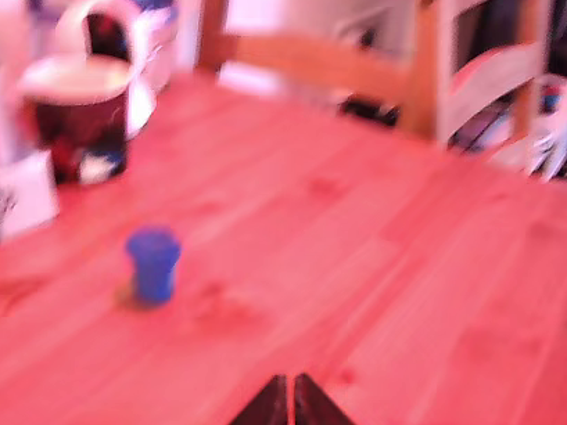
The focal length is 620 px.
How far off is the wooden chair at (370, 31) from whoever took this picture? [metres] 1.461
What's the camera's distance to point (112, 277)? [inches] 16.1
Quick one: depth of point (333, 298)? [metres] 0.414
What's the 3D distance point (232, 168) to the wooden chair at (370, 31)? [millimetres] 1002
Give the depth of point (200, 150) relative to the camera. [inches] 23.1
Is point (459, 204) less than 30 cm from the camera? No.
